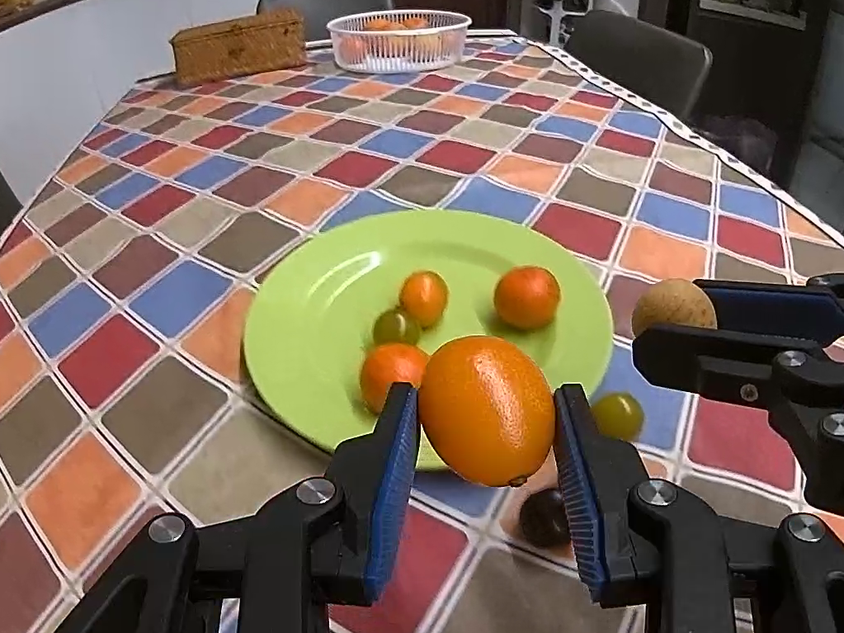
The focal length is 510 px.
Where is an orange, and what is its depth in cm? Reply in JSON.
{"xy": [483, 399], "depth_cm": 11.0}
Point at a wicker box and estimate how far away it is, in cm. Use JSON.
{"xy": [268, 40], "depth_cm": 79.2}
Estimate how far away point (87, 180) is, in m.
0.477
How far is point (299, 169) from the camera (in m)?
0.490
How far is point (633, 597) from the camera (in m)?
0.066
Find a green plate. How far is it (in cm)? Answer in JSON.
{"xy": [314, 313], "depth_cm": 30.5}
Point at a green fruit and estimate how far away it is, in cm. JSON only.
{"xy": [616, 413], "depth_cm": 24.0}
